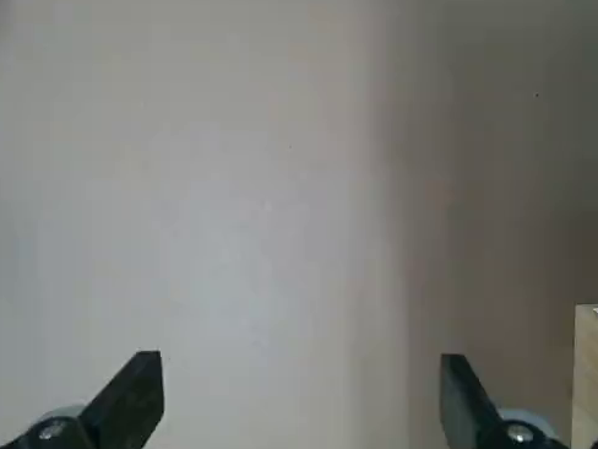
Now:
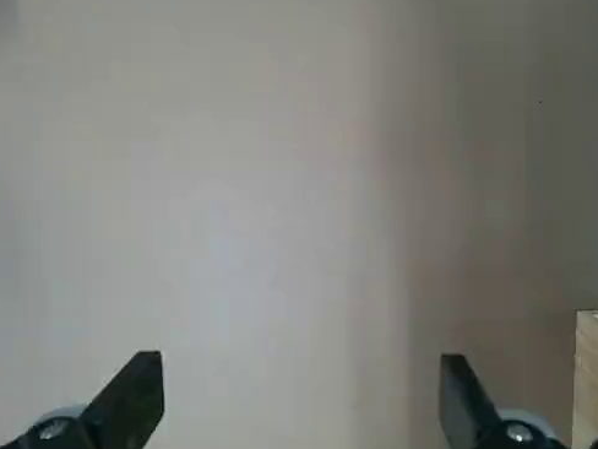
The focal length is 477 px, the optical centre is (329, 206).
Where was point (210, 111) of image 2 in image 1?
[205, 108]
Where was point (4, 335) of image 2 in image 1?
[2, 335]
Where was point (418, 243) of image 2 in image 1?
[416, 239]
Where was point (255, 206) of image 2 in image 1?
[251, 204]
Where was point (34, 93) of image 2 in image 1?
[30, 93]
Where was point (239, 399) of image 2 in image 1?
[238, 397]
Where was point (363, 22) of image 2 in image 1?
[358, 18]
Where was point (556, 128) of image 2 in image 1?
[554, 122]
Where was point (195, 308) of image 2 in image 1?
[192, 306]
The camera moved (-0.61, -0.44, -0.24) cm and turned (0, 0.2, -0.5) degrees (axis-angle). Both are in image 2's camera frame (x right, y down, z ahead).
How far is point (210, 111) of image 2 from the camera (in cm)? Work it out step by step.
Same point in image 1: (205, 108)
Lens distortion: small
Without the rotation = (205, 108) rotated by (0, -0.2, 0.5) degrees = (204, 107)
Parallax in x = 204 - 210 = -6 px, too small to triangulate
Estimated depth: about 56.3 cm
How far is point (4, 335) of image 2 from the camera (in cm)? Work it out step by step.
Same point in image 1: (2, 335)
Lens distortion: small
Without the rotation = (2, 335) rotated by (0, -0.2, 0.5) degrees = (-2, 332)
Parallax in x = -2 - 4 = -6 px, too small to triangulate
Estimated depth: about 60.3 cm
